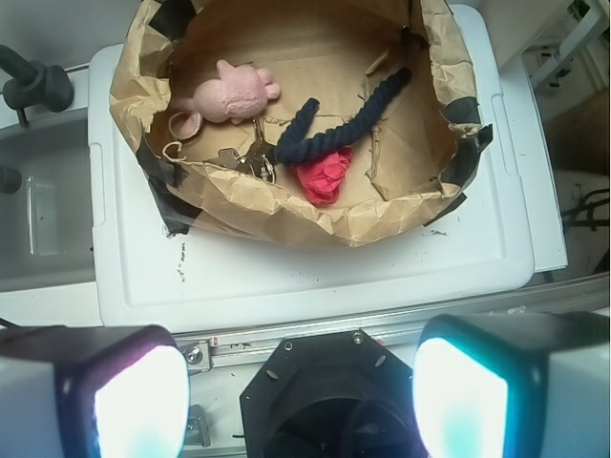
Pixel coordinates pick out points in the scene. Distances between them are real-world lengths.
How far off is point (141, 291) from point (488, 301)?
320 millimetres

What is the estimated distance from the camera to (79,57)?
1.055ft

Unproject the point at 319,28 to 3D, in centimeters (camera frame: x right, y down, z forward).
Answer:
(2.8, -19.9, 29.6)

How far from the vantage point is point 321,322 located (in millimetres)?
283

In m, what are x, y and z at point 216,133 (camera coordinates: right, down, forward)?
(-0.071, -0.097, 0.302)

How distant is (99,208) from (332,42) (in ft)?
0.918

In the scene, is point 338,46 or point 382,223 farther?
point 338,46

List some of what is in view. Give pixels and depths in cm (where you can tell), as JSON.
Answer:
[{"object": "brown paper bowl", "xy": [286, 215], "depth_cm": 17.9}, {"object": "pink plush toy", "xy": [232, 93], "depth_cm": 27.3}, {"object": "blue rope", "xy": [338, 132]}, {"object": "keys", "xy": [250, 157], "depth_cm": 29.3}, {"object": "black base mount", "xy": [315, 401]}]

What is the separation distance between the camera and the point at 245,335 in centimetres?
28.3

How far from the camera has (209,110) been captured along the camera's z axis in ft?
0.928

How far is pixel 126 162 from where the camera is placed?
30.2cm

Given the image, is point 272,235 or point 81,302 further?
point 81,302

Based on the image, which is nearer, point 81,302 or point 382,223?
point 382,223

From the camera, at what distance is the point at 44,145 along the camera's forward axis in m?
0.313

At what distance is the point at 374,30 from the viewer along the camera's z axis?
293mm

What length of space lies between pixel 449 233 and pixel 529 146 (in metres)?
0.123

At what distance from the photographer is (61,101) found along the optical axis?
1.014ft

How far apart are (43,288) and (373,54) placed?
40.0 cm
